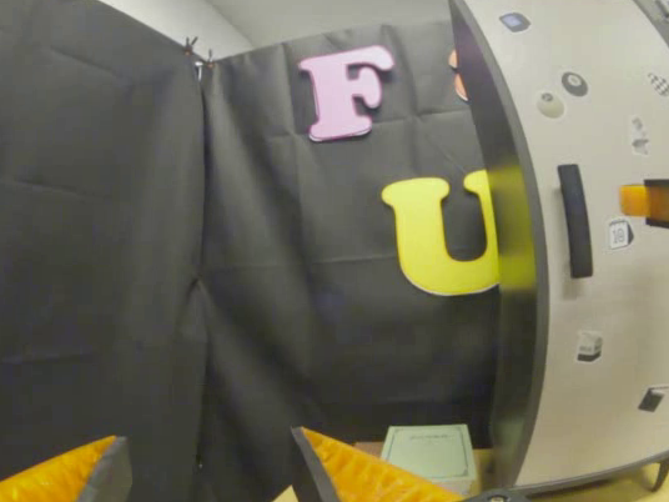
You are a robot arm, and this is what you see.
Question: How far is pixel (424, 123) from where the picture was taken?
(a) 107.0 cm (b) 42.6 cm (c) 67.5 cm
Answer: a

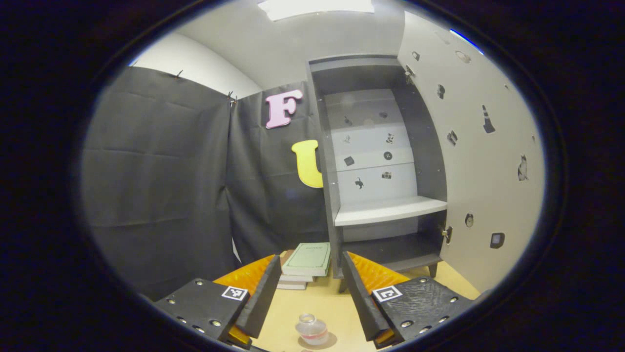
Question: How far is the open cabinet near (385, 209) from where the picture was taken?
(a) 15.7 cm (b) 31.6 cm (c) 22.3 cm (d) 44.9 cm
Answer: d

